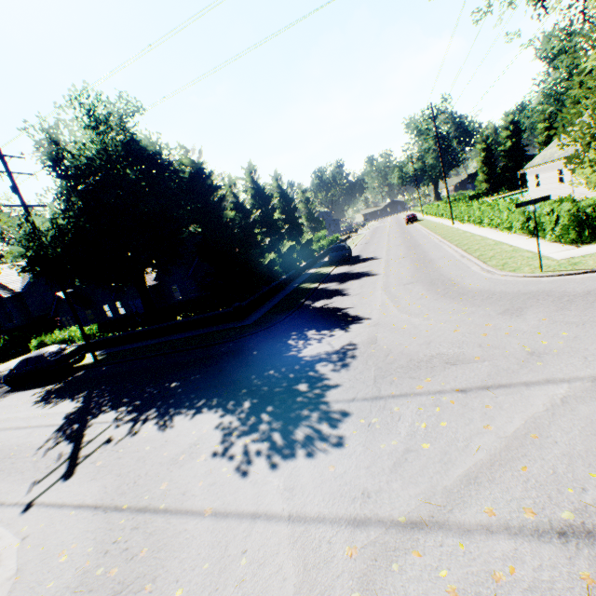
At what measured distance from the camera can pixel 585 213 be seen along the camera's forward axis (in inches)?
453

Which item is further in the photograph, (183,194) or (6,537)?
(183,194)

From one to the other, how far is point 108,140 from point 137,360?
1201cm

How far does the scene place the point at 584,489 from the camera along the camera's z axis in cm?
339

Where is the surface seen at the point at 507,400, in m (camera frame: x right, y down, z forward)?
(3.56, 1.74, 5.05)

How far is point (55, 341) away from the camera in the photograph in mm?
22828

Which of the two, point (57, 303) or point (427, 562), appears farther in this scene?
point (57, 303)

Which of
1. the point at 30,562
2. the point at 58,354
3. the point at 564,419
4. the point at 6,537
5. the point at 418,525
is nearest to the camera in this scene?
the point at 418,525

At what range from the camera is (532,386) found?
520 cm

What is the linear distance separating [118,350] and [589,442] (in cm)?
2121

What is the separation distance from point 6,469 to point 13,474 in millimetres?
564

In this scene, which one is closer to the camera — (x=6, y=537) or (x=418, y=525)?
(x=418, y=525)

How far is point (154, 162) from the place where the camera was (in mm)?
19281

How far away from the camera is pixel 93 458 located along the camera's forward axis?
23.6ft

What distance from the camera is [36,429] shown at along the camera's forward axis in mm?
10078

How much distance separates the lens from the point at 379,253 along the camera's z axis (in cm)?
2708

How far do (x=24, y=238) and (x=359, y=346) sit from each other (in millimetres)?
16884

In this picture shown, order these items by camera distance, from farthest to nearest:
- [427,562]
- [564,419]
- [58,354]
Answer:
[58,354] > [564,419] > [427,562]

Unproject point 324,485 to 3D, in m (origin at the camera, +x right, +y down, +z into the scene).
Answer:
(0.40, 2.82, 4.48)

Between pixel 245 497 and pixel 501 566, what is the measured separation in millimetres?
3372

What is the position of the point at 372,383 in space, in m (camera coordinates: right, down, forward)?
(1.71, 1.95, 6.81)

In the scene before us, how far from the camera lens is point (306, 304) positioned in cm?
1620

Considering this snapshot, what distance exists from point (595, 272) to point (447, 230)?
20394 millimetres
